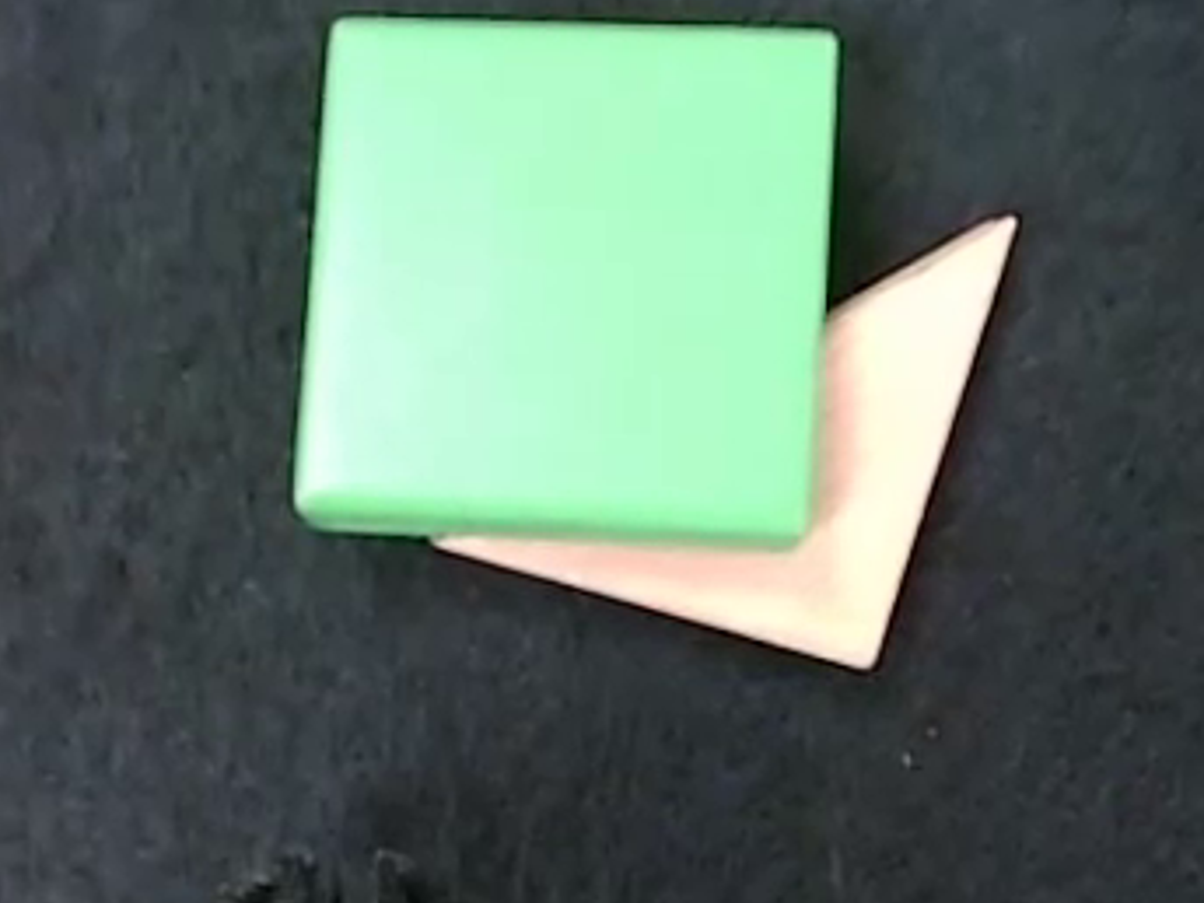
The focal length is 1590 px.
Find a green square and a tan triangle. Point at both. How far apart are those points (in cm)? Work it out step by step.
Green square: at (572, 232), depth ~ 10.7 cm
Tan triangle: at (904, 337), depth ~ 11.6 cm
Gap across the image ~ 2.5 cm
Depth gap = 11.6 - 10.7 = 0.9 cm
Straight-line distance = sqrt(gap across the image**2 + depth gap**2) = sqrt(2.5**2 + 0.9**2) = 2.7 cm
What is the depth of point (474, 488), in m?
0.107
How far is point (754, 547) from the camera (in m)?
0.110
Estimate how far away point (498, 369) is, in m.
0.108
